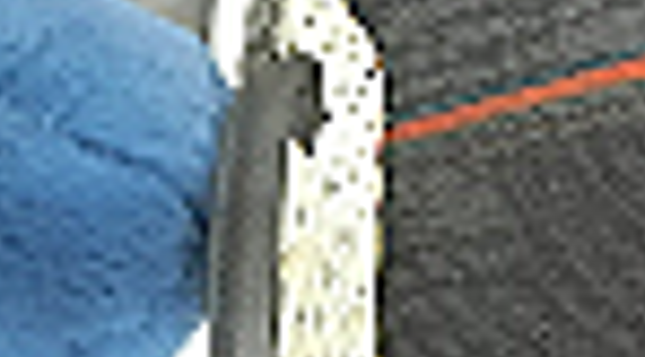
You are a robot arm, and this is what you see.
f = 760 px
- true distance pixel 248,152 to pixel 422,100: 21.8 cm
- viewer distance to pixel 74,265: 15.2 cm
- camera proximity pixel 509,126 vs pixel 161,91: pixel 161,91
